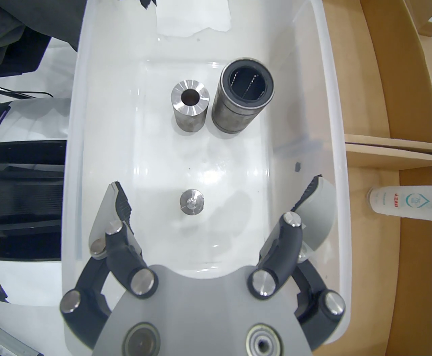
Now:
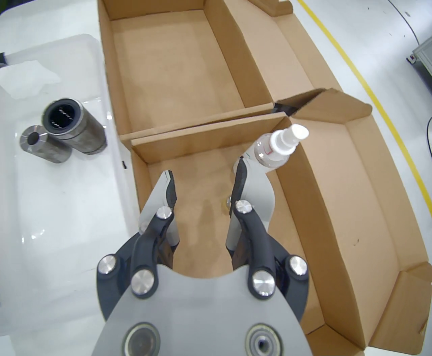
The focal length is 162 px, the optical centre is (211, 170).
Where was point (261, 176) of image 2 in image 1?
moved
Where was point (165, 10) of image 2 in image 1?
out of view
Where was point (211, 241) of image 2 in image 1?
hidden
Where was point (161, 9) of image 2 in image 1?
out of view
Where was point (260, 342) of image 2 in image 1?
on the gripper
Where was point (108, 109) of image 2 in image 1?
[338, 101]
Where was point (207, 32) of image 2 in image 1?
[362, 27]
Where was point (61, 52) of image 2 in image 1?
out of view
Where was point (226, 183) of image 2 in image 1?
[357, 209]
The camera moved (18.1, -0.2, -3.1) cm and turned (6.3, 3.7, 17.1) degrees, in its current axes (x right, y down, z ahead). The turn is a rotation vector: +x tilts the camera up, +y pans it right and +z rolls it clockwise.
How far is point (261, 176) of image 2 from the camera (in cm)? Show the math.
In image 1: it moved, so can't triangulate
Depth by eye ~ 10.4 cm
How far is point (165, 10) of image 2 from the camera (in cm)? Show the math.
In image 1: out of view, so can't triangulate
Depth by eye ~ 32.4 cm
